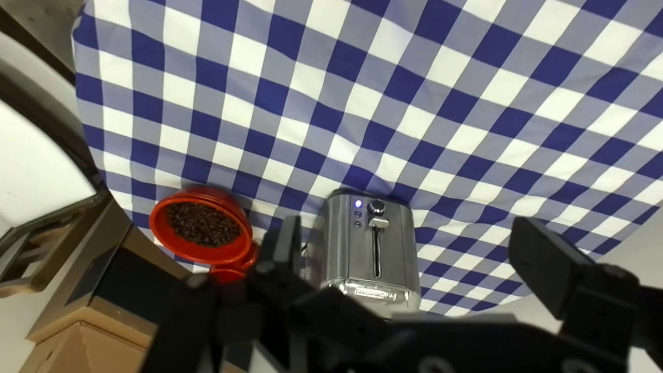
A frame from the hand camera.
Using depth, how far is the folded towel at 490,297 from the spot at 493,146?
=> There isn't a folded towel in this view.
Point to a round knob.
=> 376,207
